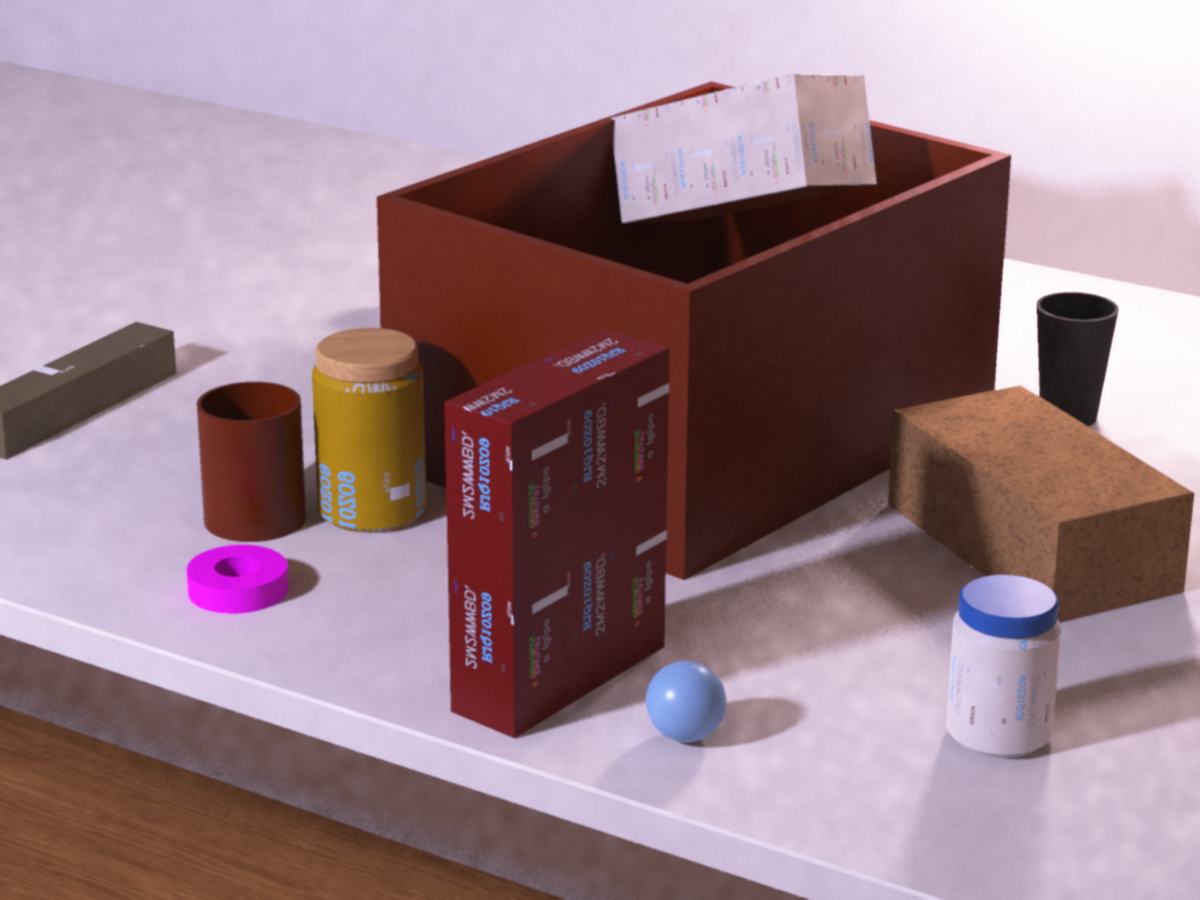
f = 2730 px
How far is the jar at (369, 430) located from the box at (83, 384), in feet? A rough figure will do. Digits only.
1
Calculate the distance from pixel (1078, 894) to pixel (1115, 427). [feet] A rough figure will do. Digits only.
2
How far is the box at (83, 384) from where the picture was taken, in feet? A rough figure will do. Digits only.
7
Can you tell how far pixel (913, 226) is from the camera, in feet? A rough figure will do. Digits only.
7
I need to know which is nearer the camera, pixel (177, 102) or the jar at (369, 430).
jar at (369, 430)
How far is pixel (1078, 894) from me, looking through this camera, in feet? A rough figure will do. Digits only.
5
